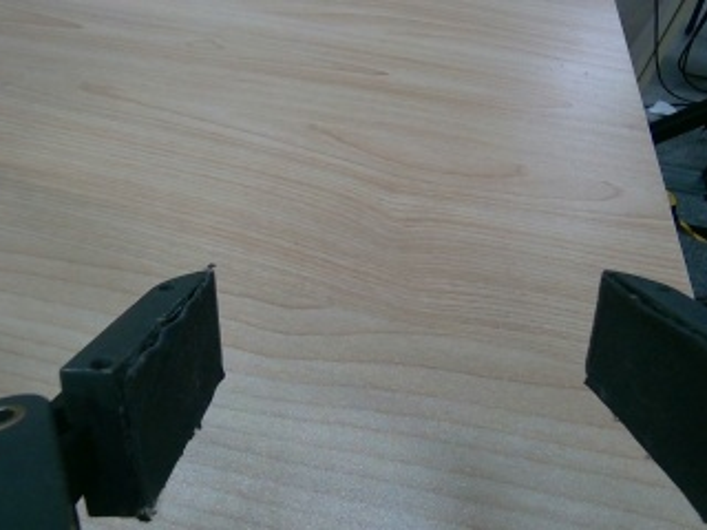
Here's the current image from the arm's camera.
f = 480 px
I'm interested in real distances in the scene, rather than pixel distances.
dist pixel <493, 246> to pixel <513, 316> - 3.2 cm
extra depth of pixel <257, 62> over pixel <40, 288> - 9.7 cm
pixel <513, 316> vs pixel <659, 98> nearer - pixel <513, 316>
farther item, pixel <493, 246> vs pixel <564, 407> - pixel <493, 246>
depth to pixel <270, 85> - 24.6 cm
